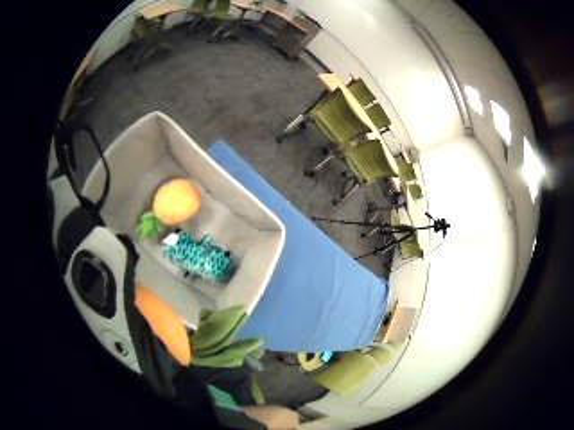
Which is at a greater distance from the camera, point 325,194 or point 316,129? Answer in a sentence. The more distant is point 316,129.
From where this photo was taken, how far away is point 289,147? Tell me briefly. Roughly 1.24 meters from the viewpoint.
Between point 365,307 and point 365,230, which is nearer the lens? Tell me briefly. Point 365,307.
